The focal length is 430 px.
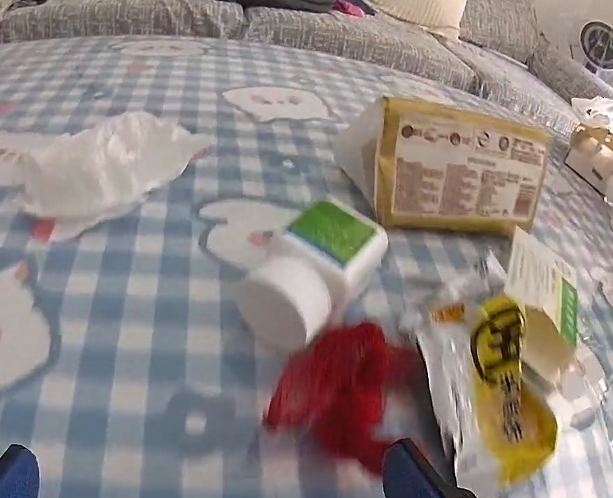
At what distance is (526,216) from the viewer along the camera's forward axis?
1.019ft

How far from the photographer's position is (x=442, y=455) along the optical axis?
0.17 metres

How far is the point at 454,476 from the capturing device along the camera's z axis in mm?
162

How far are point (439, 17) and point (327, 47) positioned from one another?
0.71 m

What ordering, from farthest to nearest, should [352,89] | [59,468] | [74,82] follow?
[352,89] → [74,82] → [59,468]

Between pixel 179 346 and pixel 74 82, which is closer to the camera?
pixel 179 346

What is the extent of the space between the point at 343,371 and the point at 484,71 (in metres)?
1.28

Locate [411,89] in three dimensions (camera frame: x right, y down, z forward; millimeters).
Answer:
(149, -218, 545)

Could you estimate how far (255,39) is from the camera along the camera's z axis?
3.150 feet

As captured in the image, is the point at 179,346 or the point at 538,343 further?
the point at 538,343

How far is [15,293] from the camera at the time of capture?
0.17 metres

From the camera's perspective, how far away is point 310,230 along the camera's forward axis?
18.7cm

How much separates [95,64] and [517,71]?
157.9cm

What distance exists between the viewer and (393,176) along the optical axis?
0.851 feet

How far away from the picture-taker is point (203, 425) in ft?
0.50

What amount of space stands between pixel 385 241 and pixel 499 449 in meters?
0.11

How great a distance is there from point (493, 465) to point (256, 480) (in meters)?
0.10

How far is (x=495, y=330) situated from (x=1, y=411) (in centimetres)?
23.0

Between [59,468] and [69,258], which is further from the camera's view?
[69,258]

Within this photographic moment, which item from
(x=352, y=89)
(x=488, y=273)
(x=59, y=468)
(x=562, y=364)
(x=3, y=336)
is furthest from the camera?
(x=352, y=89)

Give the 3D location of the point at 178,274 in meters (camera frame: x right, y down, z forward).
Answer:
(-0.062, 0.012, 0.204)

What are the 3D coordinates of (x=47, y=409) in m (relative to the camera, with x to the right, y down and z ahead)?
(-0.099, 0.060, 0.135)

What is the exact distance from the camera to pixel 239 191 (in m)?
0.27
